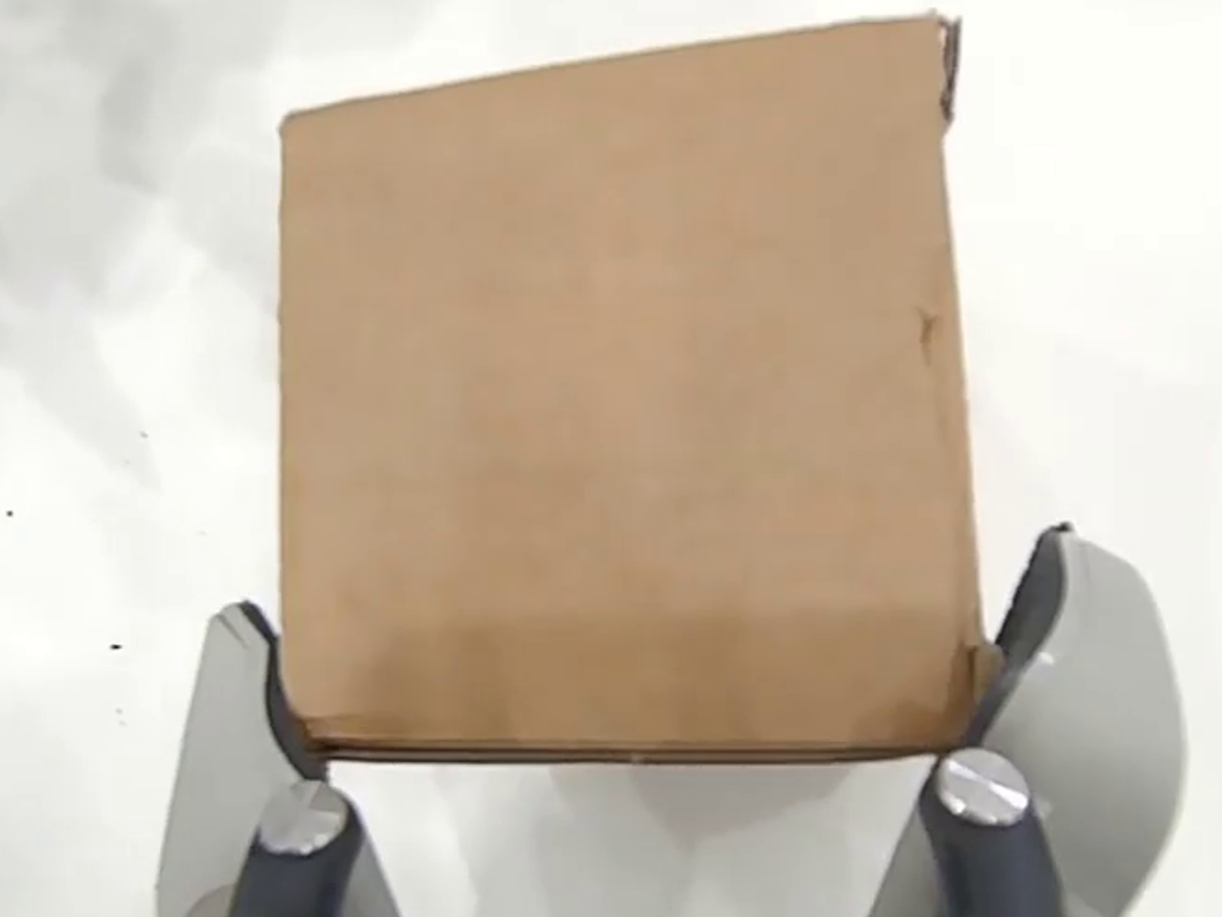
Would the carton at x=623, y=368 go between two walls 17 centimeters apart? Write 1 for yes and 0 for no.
1

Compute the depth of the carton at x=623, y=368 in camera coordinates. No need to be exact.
10 centimeters.

